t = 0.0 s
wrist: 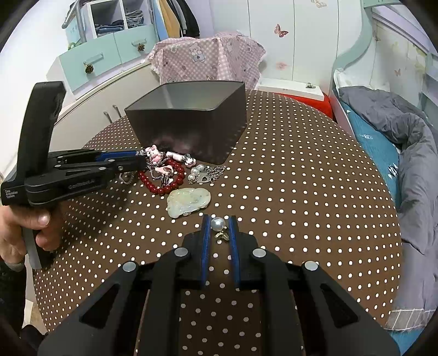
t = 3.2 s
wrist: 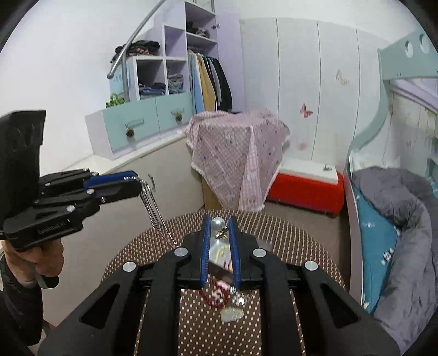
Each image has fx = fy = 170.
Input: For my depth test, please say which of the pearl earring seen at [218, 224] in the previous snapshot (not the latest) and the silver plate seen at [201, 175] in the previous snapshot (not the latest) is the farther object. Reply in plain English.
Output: It's the silver plate.
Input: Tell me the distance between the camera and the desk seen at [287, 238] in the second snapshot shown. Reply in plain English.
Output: 39.3 cm, roughly.
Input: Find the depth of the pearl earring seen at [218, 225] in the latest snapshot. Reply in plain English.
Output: About 13.0 cm.
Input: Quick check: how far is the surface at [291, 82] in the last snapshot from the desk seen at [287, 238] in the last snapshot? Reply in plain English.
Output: My estimate is 144.9 cm.
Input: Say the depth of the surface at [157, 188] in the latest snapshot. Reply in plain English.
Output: Around 101.1 cm.
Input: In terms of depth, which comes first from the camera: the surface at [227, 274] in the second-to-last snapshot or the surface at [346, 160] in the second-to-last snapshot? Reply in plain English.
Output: Looks like the surface at [227, 274] in the second-to-last snapshot.
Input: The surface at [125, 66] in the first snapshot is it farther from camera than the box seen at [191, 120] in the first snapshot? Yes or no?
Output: Yes
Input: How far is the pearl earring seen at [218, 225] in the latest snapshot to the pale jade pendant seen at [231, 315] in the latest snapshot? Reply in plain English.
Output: They're about 23.7 cm apart.
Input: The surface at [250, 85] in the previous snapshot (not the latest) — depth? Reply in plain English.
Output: Looks like 114.1 cm.
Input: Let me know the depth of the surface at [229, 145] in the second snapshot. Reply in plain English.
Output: I'd estimate 107.8 cm.
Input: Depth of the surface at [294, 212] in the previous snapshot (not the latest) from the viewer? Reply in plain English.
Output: Roughly 14.1 cm.
